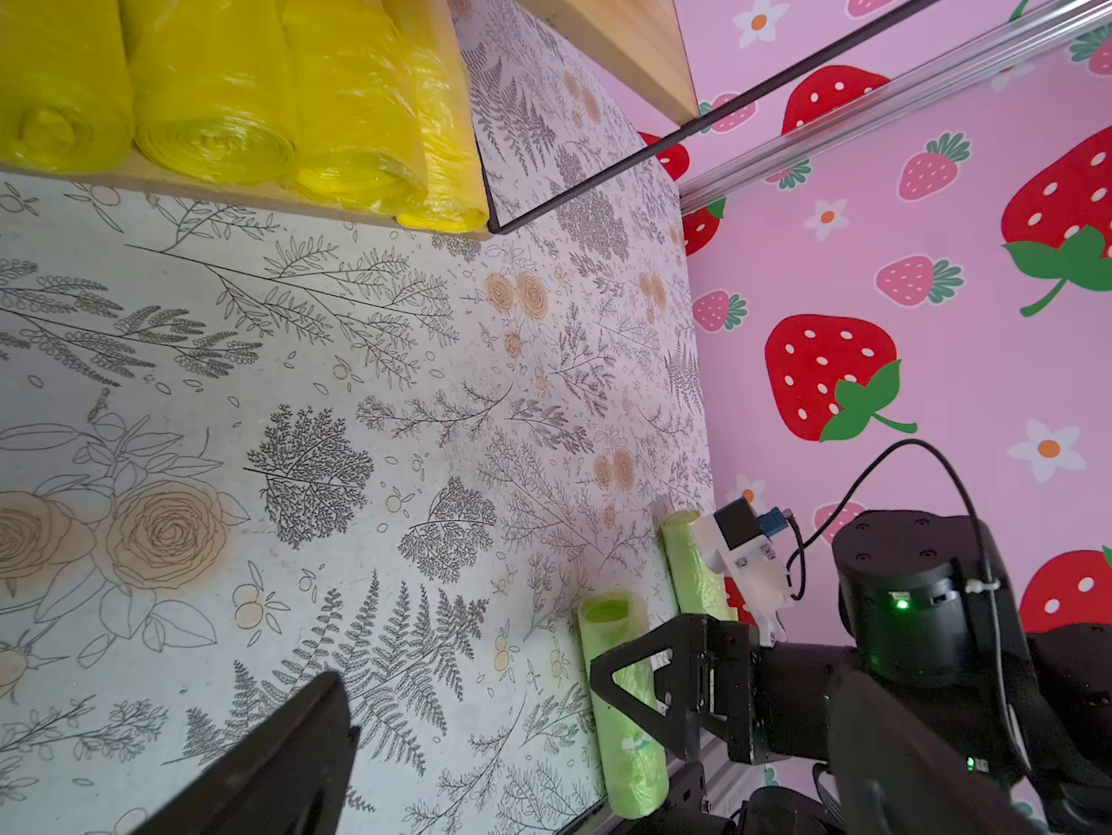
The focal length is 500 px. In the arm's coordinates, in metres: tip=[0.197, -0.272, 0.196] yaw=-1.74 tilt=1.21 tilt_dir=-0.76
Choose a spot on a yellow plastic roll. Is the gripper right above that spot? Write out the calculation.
Yellow plastic roll: at (16, 8)
Spot straight below the gripper: (197, 668)
Gap right in the picture ≈ -0.110 m
Gap up in the picture ≈ 0.163 m
Picture right, in the arm's axes = (cos(yaw), sin(yaw)) = (cos(-1.74), sin(-1.74)) = (-0.168, -0.986)
Picture up, in the arm's axes = (-sin(yaw), cos(yaw)) = (0.986, -0.168)
Move = gap right * picture right + gap up * picture up = -0.110 * (-0.168, -0.986) + 0.163 * (0.986, -0.168) = (0.179, 0.081) m
Target = tip + move = (0.197, -0.272) + (0.179, 0.081) = (0.376, -0.191) m
Length of the move = sqrt(0.179^2 + 0.081^2) = 0.196 m
Lined up (within 0.02 m)? 0.196 >= 0.02, so no
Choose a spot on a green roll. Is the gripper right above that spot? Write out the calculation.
Green roll: at (613, 620)
Spot straight below the gripper: (197, 668)
Gap right in the picture ≈ 0.242 m
Gap up in the picture ≈ 0.023 m
Picture right, in the arm's axes = (cos(yaw), sin(yaw)) = (cos(-1.74), sin(-1.74)) = (-0.168, -0.986)
Picture up, in the arm's axes = (-sin(yaw), cos(yaw)) = (0.986, -0.168)
Move = gap right * picture right + gap up * picture up = 0.242 * (-0.168, -0.986) + 0.023 * (0.986, -0.168) = (-0.018, -0.242) m
Target = tip + move = (0.197, -0.272) + (-0.018, -0.242) = (0.179, -0.514) m
Length of the move = sqrt((-0.018)^2 + (-0.242)^2) = 0.243 m
Lined up (within 0.02 m)? 0.243 >= 0.02, so no
